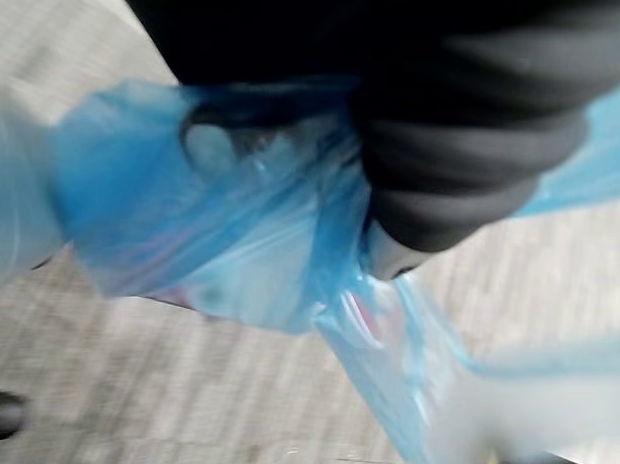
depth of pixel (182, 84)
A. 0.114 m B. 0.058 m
A. 0.114 m
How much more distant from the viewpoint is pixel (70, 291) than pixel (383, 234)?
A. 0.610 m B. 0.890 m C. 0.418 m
C. 0.418 m
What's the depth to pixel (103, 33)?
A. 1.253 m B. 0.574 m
B. 0.574 m
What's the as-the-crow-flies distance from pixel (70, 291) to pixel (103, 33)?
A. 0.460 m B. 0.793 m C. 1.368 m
A. 0.460 m
